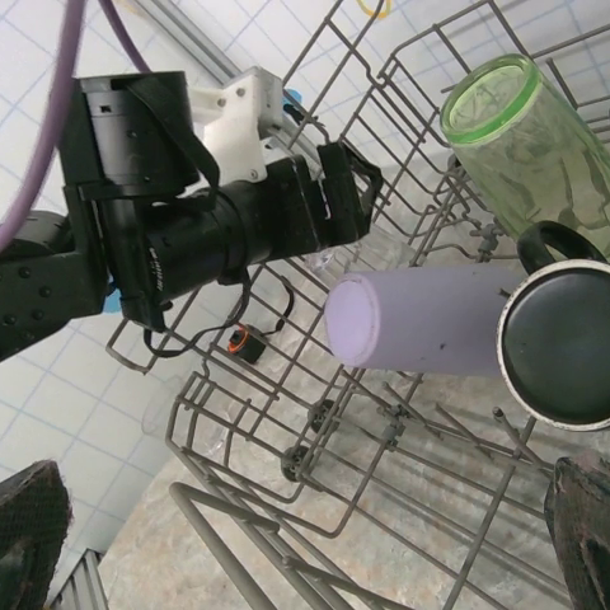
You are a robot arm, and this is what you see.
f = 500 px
With a dark bar growing down from the image's top, would the black mug stay uncovered longer than the light green tumbler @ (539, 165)? -> yes
Which word, right or left, makes 'the black mug is not to the ___ of the gripper' false from the camera's view? -> right
Which side of the image, right or left, is nearer to the light green tumbler? -> right
To measure how far the black mug is from the gripper, holding the tape's zero end at the black mug, which way would the tape run as seen from the camera, right or left? -> left
